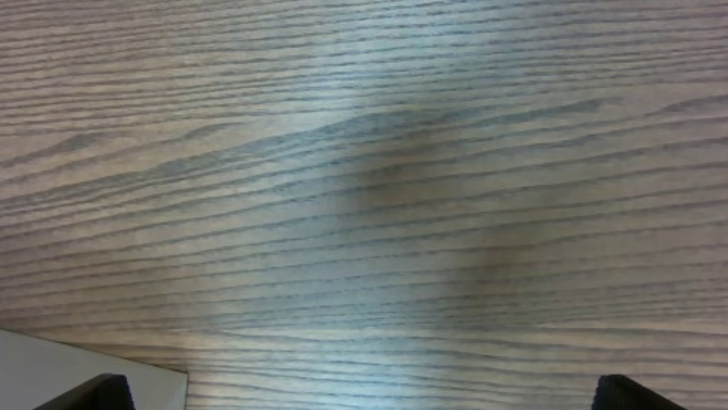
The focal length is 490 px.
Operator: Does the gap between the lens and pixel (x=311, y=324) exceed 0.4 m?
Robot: no
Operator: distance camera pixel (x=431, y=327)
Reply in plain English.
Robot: Pixel (x=431, y=327) is at a depth of 0.270 m.
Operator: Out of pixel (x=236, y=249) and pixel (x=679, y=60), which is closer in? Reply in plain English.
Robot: Looking at pixel (x=236, y=249) and pixel (x=679, y=60), the camera sits closer to pixel (x=679, y=60).
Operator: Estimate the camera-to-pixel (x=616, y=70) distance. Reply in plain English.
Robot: In this image, the depth of pixel (x=616, y=70) is roughly 0.232 m.
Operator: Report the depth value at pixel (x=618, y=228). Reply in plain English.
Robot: The estimated depth of pixel (x=618, y=228) from the camera is 0.249 m.
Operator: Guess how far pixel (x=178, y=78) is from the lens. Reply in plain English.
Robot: The range from the camera to pixel (x=178, y=78) is 0.251 m.
